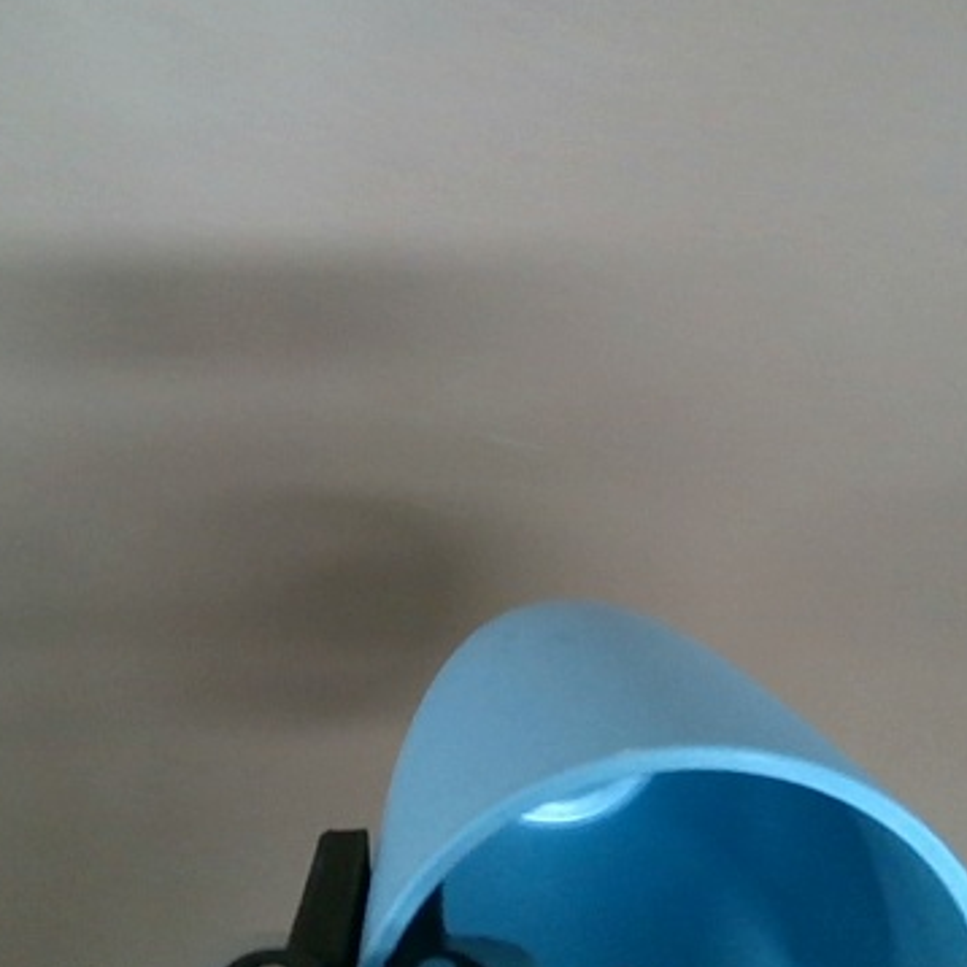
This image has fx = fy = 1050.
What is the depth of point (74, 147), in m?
0.282
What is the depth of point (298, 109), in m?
0.289
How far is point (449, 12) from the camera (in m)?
0.287
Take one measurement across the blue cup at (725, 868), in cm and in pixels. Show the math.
Actual span ~ 6.9 cm
Endpoints: (376, 868), (962, 868)
Span in pixels = 962 - 376 = 586 px
